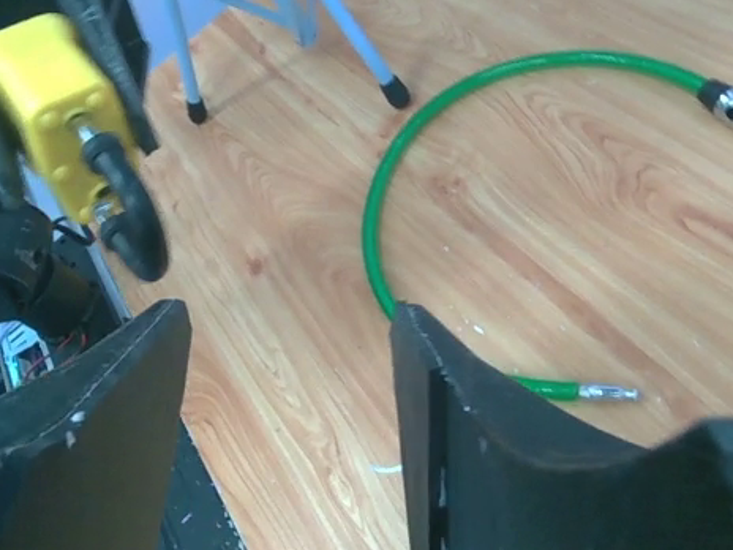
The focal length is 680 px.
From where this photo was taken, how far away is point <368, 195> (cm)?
54.4 centimetres
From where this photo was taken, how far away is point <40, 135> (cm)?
15.7 centimetres
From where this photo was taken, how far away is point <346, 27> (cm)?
54.0 centimetres
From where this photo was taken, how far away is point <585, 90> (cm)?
52.7 centimetres
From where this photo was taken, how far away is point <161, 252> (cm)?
15.9 centimetres
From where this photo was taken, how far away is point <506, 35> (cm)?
58.5 centimetres
